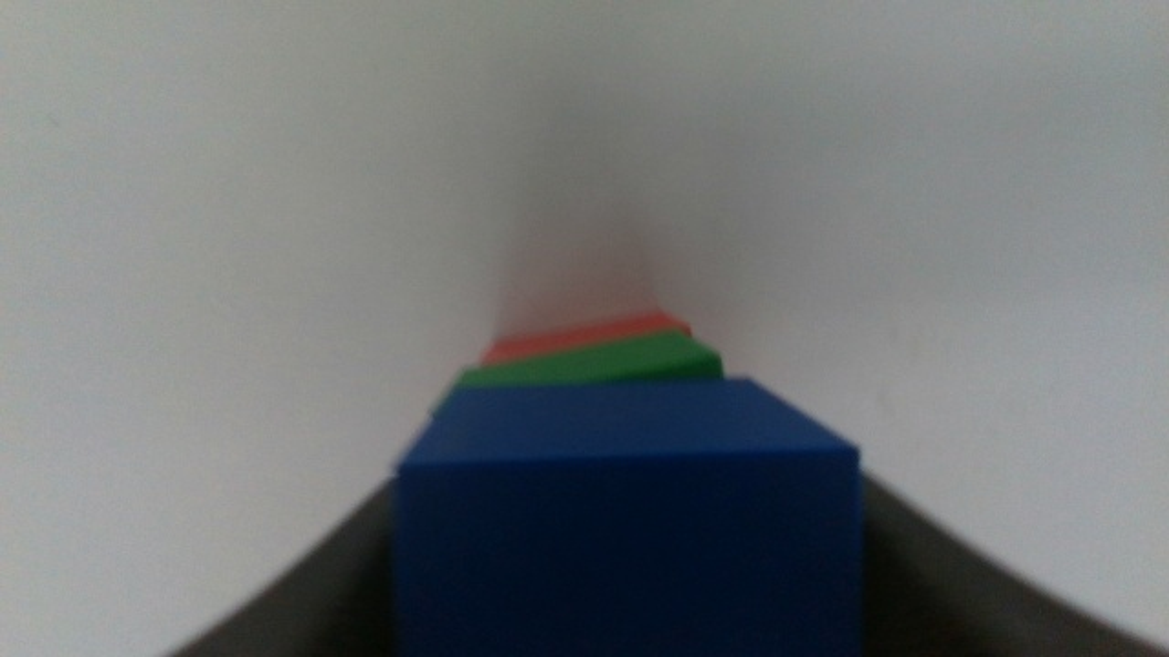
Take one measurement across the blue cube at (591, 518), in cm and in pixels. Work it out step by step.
Real size ≈ 5.4 cm
Endpoints: (395, 518), (861, 518)
Size in pixels = 861 − 395 = 466 px
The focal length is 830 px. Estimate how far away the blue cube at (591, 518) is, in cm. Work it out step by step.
Distance = focal length × real size ÷ size in pixels = 830 × 5.4 ÷ 466 = 9.6 cm
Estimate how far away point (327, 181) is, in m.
0.23
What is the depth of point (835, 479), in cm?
9.7
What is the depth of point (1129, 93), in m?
0.24
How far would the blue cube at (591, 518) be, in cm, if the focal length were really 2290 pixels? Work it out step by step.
Distance = focal length × real size ÷ size in pixels = 2290 × 5.4 ÷ 466 = 26.5 cm
